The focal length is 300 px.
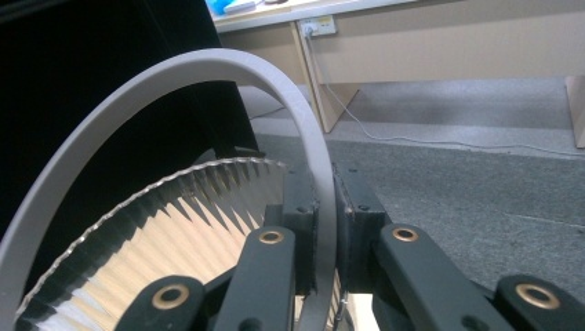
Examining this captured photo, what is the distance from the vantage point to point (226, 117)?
152.9 cm

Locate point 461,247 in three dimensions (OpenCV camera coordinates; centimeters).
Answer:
(60.1, 29.0, 105.7)

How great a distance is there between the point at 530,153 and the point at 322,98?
100.9 centimetres

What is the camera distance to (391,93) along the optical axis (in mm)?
1995

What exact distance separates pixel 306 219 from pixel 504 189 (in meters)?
1.400

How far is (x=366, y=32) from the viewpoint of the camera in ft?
4.412

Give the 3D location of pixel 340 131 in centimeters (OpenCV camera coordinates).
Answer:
(28.9, -20.6, 180.9)

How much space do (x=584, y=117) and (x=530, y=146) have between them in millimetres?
205

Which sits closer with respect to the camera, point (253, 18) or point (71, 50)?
point (71, 50)

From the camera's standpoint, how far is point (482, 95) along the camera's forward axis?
171.7cm

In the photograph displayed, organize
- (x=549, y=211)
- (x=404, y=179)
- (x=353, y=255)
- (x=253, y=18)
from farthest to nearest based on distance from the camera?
(x=253, y=18)
(x=404, y=179)
(x=549, y=211)
(x=353, y=255)

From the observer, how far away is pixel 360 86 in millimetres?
2166

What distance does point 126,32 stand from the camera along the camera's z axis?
1118mm

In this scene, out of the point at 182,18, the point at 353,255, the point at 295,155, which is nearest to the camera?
the point at 353,255

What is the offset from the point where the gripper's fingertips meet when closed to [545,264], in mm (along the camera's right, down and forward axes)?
(793, 304, 829)

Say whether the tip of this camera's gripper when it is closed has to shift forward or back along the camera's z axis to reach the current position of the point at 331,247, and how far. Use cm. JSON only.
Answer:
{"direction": "back", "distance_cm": 2.2}

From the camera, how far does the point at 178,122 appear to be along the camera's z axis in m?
1.449

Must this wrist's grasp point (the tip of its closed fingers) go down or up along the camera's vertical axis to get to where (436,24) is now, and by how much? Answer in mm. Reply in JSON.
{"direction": "up", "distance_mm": 576}

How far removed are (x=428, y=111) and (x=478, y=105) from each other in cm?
25.5

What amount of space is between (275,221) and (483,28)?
1.391 meters

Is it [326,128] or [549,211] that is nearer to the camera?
[549,211]

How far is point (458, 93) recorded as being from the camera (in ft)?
5.891

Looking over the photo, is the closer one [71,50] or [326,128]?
[71,50]

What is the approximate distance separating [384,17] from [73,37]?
3.829 ft

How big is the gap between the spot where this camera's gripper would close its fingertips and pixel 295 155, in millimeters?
1639

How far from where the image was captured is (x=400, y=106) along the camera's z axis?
6.052 ft

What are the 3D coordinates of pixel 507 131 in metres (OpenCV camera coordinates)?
(1.037, -0.165, 1.437)
